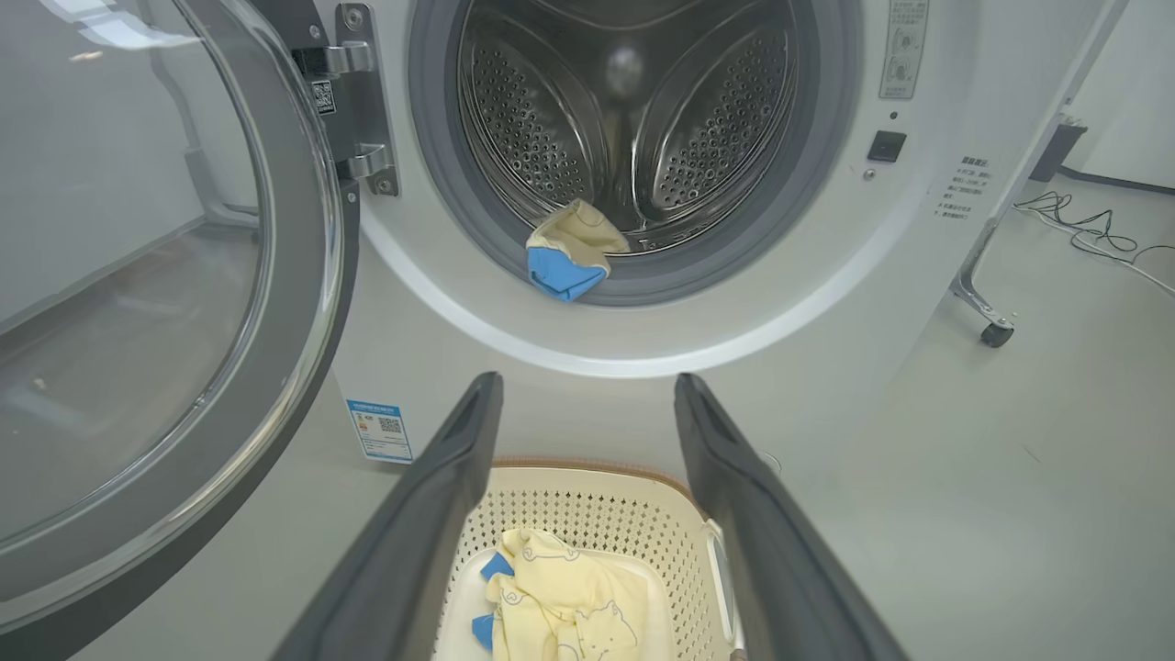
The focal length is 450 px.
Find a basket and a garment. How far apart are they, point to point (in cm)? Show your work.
Basket: pixel (643, 513), depth: about 49.0 cm
Garment: pixel (574, 252), depth: about 41.6 cm
Gap across the image: about 28.3 cm
Depth gap = 49.0 - 41.6 = 7.4 cm
Distance = sqrt(gap across the image^2 + depth gap^2) = sqrt(28.3^2 + 7.4^2) = 29.3 cm
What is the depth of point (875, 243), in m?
0.358
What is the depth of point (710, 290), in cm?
41.3
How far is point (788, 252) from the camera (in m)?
0.383
